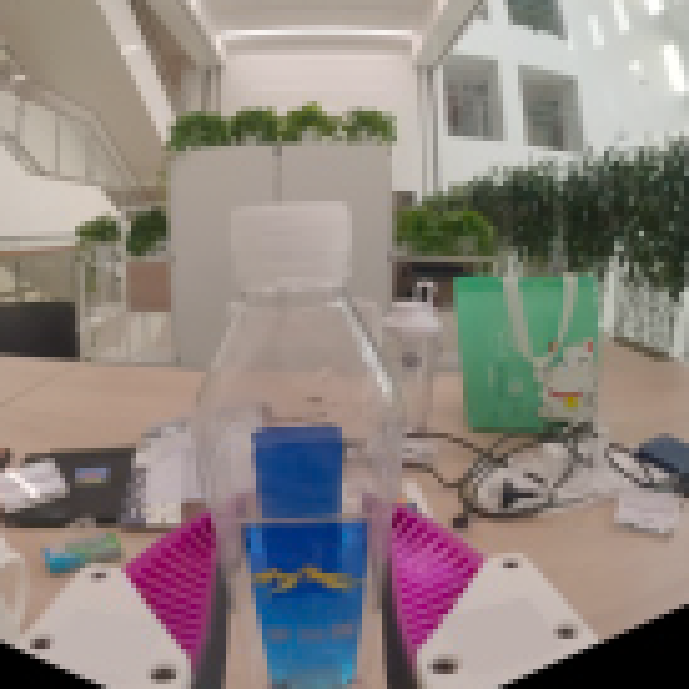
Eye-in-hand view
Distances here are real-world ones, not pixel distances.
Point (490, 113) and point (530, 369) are 7.0 metres apart.
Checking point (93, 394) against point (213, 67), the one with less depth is point (93, 394).
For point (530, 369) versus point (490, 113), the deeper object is point (490, 113).
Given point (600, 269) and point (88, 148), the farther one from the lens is point (88, 148).
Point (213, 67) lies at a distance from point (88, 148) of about 3.4 metres.
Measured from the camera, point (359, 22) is 6.2 metres away.
